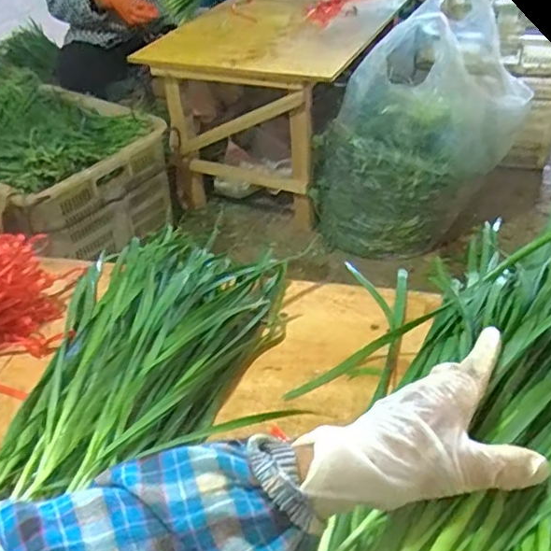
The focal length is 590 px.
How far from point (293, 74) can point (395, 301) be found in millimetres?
922

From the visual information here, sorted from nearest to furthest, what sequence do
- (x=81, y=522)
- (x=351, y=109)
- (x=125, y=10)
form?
(x=81, y=522) → (x=351, y=109) → (x=125, y=10)

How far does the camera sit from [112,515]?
0.983ft

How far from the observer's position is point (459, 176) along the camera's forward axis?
4.866 ft

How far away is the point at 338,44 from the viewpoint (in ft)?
4.906

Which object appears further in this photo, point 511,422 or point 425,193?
point 425,193

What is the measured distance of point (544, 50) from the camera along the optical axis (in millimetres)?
1630

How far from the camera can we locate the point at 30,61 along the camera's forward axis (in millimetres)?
2439

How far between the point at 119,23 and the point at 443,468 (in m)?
1.860

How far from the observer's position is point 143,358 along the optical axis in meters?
0.497

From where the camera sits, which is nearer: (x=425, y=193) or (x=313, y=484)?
(x=313, y=484)

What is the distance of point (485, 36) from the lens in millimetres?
1581

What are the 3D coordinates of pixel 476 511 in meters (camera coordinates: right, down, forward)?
(0.115, 0.135, 0.339)

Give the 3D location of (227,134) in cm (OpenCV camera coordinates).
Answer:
(-13.3, -39.0, 161.6)

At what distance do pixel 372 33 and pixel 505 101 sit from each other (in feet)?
1.392

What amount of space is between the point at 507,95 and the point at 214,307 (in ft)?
3.697

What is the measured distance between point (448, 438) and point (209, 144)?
1458mm

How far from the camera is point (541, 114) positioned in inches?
69.77

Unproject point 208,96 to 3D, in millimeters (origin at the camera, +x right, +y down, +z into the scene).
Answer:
(-199, -533, 1734)

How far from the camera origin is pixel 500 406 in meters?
0.390

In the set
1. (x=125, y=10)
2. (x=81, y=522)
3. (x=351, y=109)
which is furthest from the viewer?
(x=125, y=10)

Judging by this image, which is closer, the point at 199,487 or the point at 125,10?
the point at 199,487

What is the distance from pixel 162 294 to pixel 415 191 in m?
1.045
